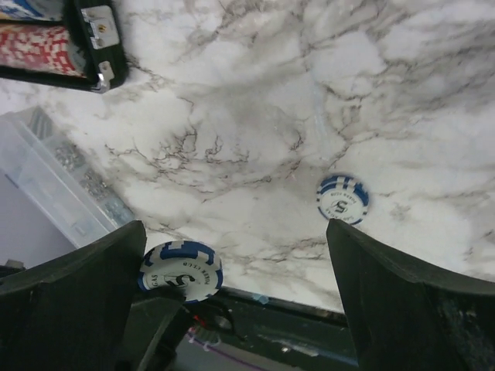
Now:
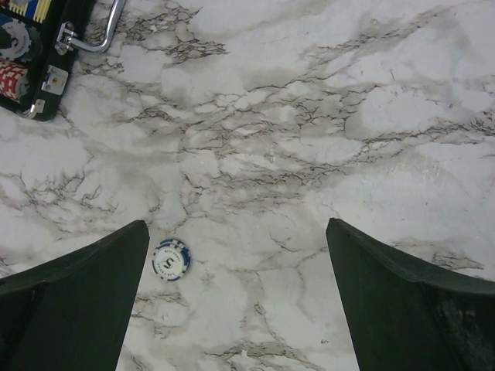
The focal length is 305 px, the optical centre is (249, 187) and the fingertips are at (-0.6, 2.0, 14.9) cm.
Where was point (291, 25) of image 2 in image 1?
out of view
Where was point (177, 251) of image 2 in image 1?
[349, 192]
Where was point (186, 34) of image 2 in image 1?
out of view
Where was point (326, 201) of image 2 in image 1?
out of view
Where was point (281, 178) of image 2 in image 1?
out of view
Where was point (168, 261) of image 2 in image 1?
[339, 205]
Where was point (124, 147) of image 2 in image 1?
[224, 77]
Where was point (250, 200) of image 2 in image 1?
[456, 90]
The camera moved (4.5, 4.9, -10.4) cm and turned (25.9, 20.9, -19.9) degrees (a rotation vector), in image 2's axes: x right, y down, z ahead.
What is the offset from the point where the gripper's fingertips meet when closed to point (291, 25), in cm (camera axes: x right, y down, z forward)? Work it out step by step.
In image 1: out of view, so can't triangulate
Depth by eye ≈ 29.4 cm
Right of the camera ≈ 4.1 cm
Down from the camera ≈ -15.8 cm
From the fingertips = (right, down, depth) − fingertips = (4.1, -15.8, 29.4) − (-0.6, 2.0, 14.9) = (4.7, -17.8, 14.5) cm
If I closed now, would that point be between the fingertips? no
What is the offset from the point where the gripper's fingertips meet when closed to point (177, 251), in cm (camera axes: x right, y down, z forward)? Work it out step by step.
In image 1: (349, 192)
Lens distortion: small
Corrected for the turn = (349, 192) rotated by (-25.9, -20.9, 19.9) degrees = (206, 354)
Parallax in y = 354 − 251 = 103 px
Pixels from centre = 354 − 187 = 167 px
Depth = (focal length × move down − pixels from centre × move ahead) ÷ parallax = (305 × 4.9 − 167 × (-10.4)) ÷ 103 = (1494.5 − (-1736.8)) ÷ 103 = 3231.3 ÷ 103 = 31.4 cm
Right of the camera = (x − centre x) × depth ÷ focal length = (177 − 249) × 31.4 ÷ 305 = -7.4 cm
Down from the camera = (y − centre y) × depth ÷ focal length = (251 − 187) × 31.4 ÷ 305 = 6.6 cm
From the fingertips = (right, down, depth) − fingertips = (-7.4, 6.6, 31.4) − (-0.6, 2.0, 14.9) = (-6.8, 4.6, 16.5) cm
If I closed now, would that point be between the fingertips? no
